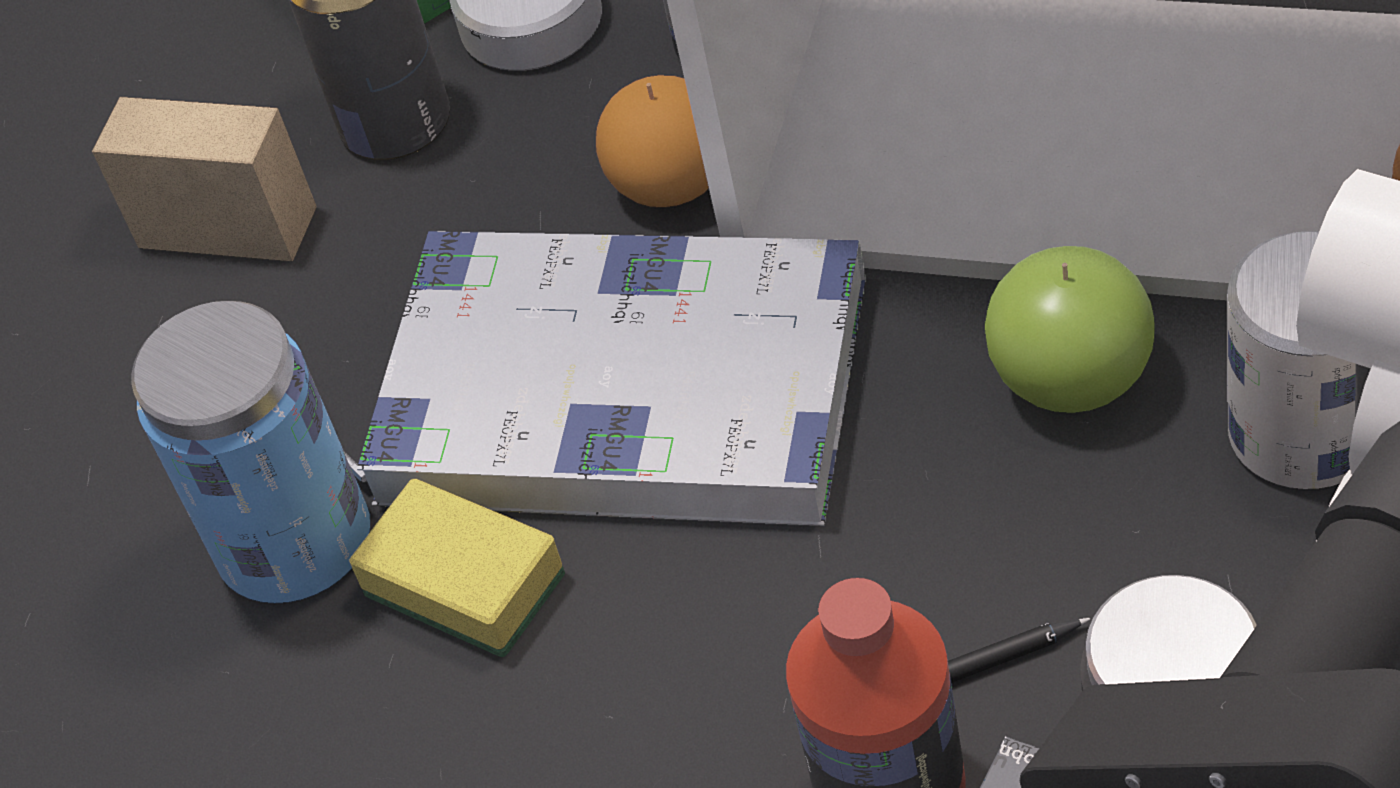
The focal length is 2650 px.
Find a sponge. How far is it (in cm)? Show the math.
Location: (458, 567)
Edges: (373, 528), (542, 603)
Apparent size = √((542 - 373)² + (603 - 528)²) = 185 px
Actual size ≈ 9.2 cm
Depth = focal length · actual size / apparent size = 2650 · 9.2 / 185 = 131.8 cm
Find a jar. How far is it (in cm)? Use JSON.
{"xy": [250, 450], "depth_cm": 122.3}
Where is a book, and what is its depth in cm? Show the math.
Location: (622, 375)
Edges: (389, 362), (847, 383)
Apparent size = √((847 - 389)² + (383 - 362)²) = 458 px
Actual size ≈ 23.7 cm
Depth = focal length · actual size / apparent size = 2650 · 23.7 / 458 = 137.1 cm
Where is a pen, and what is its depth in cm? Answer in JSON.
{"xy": [1010, 648], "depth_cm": 122.5}
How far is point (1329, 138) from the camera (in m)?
1.385
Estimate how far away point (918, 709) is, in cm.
110.4
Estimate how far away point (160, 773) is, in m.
1.267
